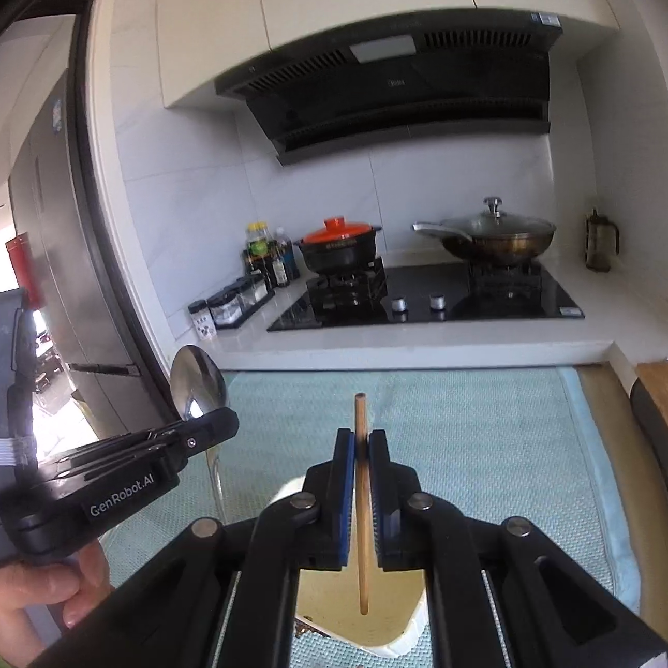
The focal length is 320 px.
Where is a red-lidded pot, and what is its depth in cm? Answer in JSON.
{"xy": [339, 244], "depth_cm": 78.2}
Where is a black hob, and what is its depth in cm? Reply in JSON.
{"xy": [432, 301], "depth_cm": 69.6}
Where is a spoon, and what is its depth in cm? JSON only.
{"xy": [197, 381], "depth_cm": 19.5}
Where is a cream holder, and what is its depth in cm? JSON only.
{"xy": [344, 611], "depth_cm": 25.7}
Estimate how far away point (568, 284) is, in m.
0.722
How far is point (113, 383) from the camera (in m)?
0.924
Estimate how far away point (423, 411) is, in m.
0.526
